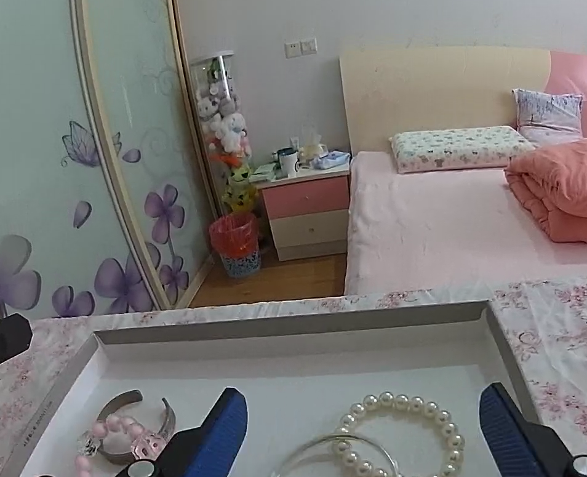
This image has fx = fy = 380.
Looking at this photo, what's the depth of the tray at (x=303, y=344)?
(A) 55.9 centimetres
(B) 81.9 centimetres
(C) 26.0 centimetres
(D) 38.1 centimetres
(C)
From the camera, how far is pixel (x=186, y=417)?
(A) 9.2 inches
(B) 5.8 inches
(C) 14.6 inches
(A)
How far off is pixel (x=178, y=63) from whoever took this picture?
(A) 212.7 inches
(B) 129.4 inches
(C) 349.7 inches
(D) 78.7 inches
(D)
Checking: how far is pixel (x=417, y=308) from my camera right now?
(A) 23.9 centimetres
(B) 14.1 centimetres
(A)
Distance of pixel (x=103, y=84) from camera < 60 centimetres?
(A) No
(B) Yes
(A)
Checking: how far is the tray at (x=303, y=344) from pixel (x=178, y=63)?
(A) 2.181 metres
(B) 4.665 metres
(A)
